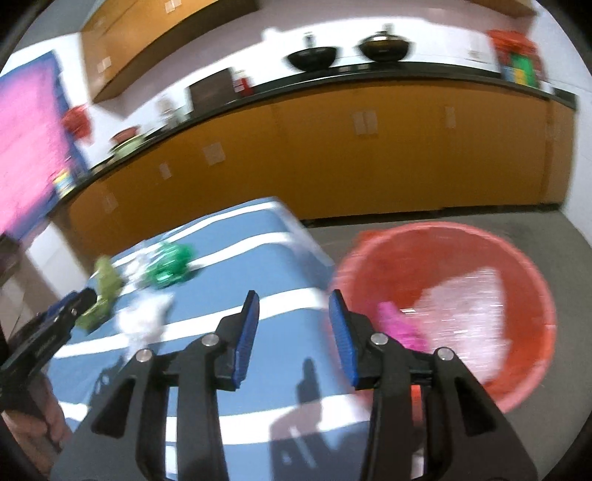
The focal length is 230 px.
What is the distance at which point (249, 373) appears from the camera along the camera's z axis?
183mm

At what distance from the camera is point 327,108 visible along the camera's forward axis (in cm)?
85.1

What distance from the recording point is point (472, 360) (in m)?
0.169

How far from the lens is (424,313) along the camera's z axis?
27.2cm

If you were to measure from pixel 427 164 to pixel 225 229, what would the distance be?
3.122ft

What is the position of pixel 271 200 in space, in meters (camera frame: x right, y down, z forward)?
(-0.051, -0.090, 0.497)

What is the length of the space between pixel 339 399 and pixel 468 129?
3.776 feet

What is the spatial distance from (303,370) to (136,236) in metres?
1.594

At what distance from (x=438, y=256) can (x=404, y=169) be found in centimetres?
78.8

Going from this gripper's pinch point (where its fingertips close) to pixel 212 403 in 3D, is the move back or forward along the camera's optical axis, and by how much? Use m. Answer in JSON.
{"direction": "back", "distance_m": 0.080}

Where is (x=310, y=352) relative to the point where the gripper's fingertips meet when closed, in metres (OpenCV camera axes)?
(0.014, 0.065, 0.061)

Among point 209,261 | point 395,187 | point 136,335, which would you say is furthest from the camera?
point 395,187

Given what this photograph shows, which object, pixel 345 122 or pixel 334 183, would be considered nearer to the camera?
pixel 345 122

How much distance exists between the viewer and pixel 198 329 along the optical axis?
239 millimetres

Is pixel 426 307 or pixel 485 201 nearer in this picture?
pixel 426 307

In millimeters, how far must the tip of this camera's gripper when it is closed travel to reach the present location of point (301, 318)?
106

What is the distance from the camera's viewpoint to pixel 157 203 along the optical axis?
1367 millimetres

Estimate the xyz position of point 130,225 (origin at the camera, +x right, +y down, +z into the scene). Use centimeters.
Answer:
(-112.6, -10.6, 126.1)

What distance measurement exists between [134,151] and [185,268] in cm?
136.8

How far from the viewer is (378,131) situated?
861 millimetres

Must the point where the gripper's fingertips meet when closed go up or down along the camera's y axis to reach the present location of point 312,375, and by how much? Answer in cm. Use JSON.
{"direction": "down", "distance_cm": 7.8}

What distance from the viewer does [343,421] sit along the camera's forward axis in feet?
0.430

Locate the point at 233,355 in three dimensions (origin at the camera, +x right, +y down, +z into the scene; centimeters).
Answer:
(-2.1, 4.0, 7.0)

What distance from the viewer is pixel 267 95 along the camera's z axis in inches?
33.48

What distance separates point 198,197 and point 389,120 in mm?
1113

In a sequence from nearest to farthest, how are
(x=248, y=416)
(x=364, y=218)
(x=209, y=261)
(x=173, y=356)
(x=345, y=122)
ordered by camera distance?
(x=173, y=356), (x=248, y=416), (x=209, y=261), (x=345, y=122), (x=364, y=218)

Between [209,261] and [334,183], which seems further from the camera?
[334,183]
